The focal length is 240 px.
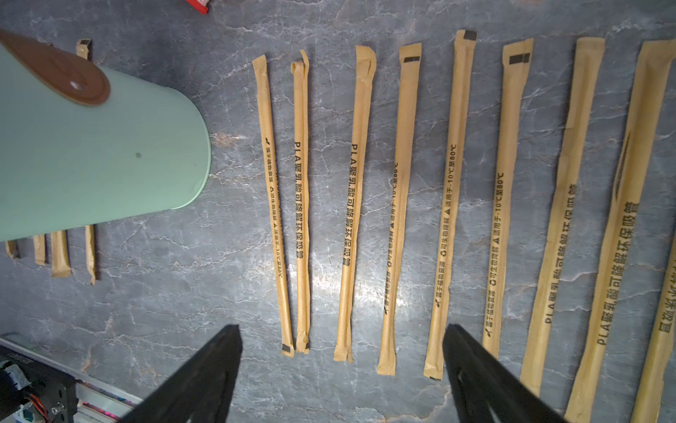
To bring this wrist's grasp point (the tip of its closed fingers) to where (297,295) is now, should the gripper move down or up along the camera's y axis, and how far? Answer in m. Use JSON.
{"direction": "down", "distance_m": 0.024}

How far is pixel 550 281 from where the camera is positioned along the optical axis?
0.159 m

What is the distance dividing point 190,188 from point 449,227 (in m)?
0.213

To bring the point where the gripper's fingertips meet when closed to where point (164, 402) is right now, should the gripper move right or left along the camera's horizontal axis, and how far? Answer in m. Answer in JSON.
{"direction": "left", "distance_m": 0.046}

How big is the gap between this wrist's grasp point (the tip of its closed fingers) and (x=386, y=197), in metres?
0.109

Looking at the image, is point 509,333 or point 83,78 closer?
point 83,78

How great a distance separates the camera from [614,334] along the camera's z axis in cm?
15.9

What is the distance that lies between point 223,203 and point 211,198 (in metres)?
0.013

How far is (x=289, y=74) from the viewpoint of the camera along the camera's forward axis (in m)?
0.186

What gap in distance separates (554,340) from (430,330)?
83mm

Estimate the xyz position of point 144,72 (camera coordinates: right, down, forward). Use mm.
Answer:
(-179, -113, 217)

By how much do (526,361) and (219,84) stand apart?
31.3 centimetres

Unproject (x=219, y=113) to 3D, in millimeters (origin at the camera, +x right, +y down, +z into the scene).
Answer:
(-104, -74, 205)

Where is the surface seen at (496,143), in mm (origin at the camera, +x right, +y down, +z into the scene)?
(106, -38, 159)

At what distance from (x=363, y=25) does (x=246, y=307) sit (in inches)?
9.53

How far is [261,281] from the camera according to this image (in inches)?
8.60

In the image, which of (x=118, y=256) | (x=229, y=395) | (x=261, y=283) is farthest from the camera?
(x=118, y=256)

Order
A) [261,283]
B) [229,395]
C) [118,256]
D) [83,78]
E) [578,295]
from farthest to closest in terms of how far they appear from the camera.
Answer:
[118,256], [261,283], [578,295], [83,78], [229,395]

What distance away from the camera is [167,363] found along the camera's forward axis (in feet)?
0.862

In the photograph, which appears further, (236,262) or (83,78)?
(236,262)

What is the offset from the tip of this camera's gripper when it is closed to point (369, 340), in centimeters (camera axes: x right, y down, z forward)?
(2.5, 5.6, 10.6)

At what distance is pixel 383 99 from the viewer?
17.2 centimetres

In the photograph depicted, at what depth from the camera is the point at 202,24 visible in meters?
0.197

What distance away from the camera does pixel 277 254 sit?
204 millimetres

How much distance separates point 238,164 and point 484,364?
20.5 cm

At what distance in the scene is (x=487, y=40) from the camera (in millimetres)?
152
